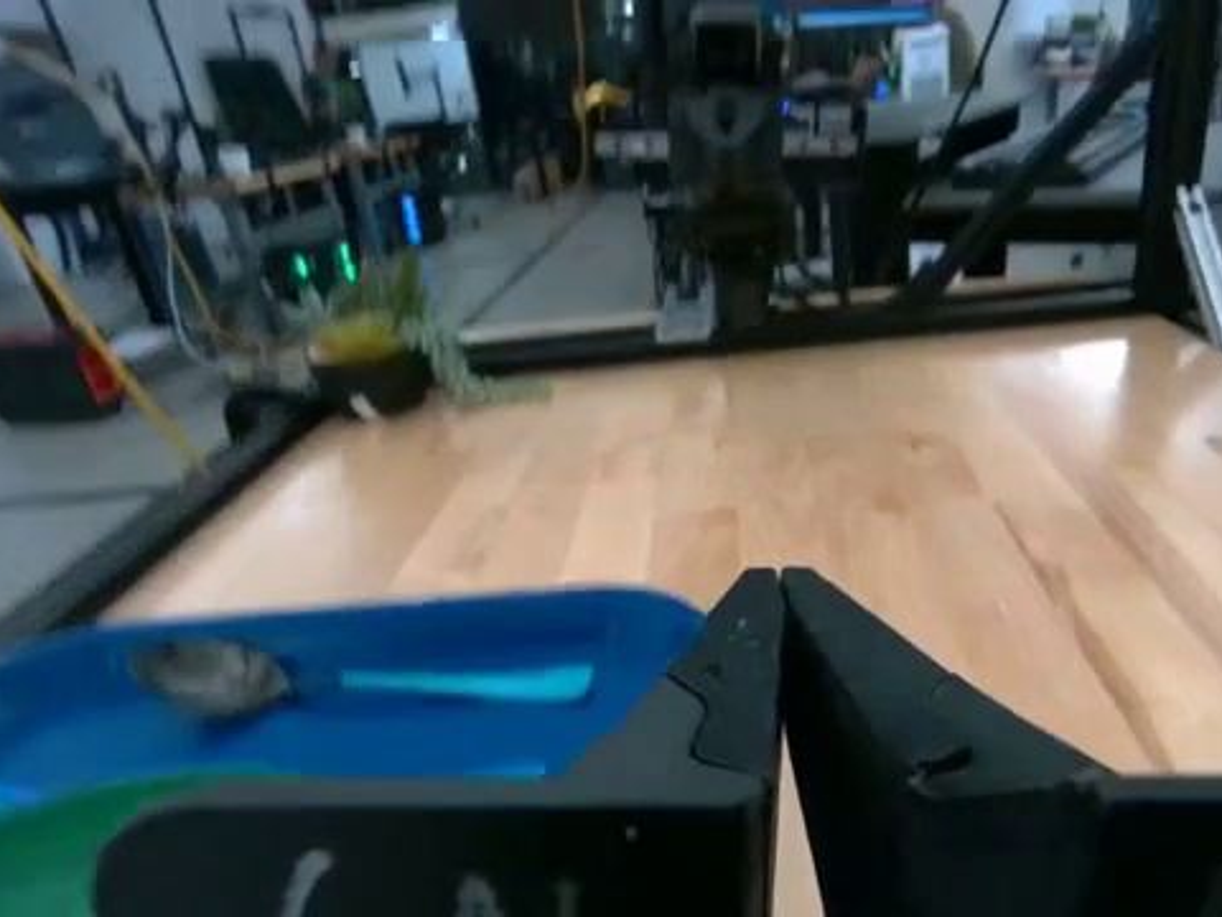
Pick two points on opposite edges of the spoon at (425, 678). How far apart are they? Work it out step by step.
Real size ≈ 19.3 cm
Edges: (138, 678), (591, 678)
Size in pixels = 591 − 138 = 453 px
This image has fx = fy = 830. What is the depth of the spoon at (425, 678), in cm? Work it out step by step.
Distance from the camera = focal length × real size / size in pixels = 830 × 19.3 / 453 = 35.4 cm
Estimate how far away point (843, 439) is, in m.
0.554
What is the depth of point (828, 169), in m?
0.556
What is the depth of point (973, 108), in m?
1.129
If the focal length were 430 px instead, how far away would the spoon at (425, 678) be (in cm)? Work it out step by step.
Distance from the camera = focal length × real size / size in pixels = 430 × 19.3 / 453 = 18.3 cm
